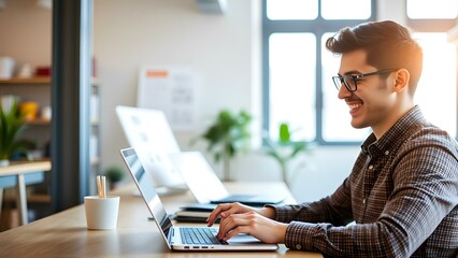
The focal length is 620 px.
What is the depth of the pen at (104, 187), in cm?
166.7
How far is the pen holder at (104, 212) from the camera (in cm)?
162.4
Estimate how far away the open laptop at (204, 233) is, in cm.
143.9
